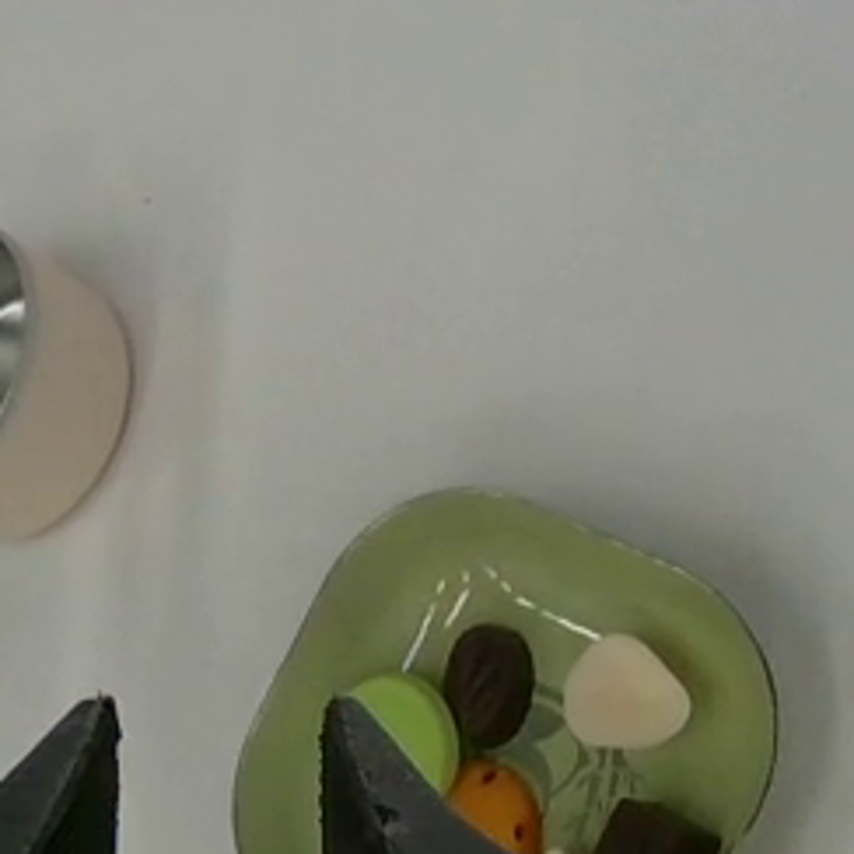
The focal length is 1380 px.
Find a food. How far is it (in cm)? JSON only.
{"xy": [491, 663], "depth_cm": 40.3}
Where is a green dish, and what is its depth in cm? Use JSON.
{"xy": [442, 565], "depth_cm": 41.3}
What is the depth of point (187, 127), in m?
0.553
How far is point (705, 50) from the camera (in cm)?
43.1
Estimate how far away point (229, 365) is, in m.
0.508
